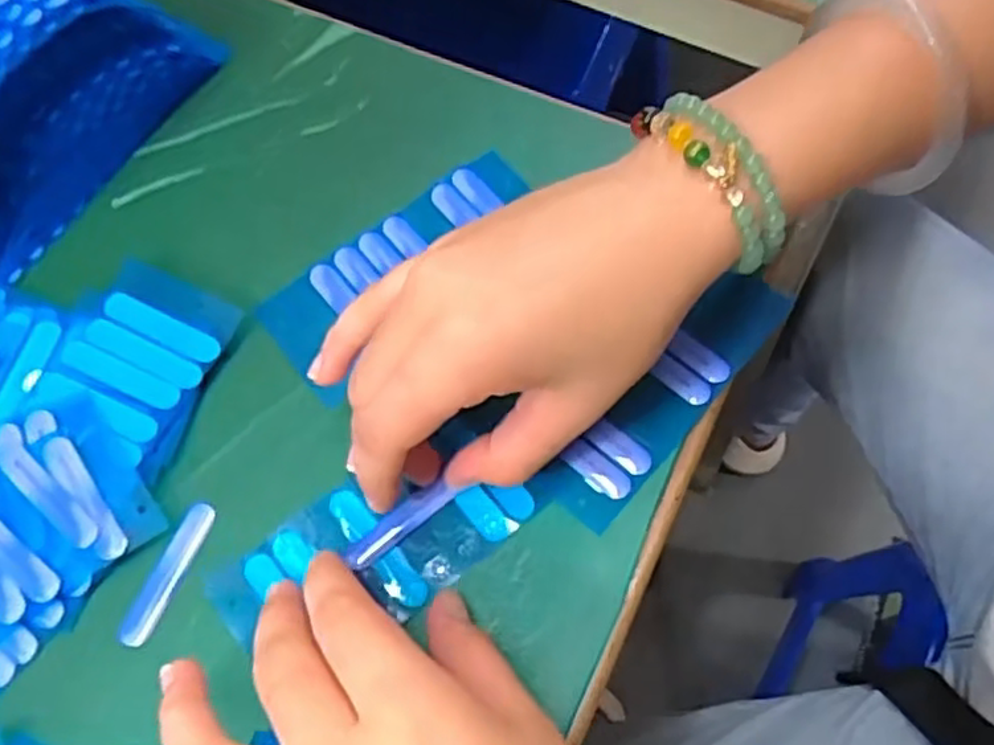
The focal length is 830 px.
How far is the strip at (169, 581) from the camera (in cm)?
28.4
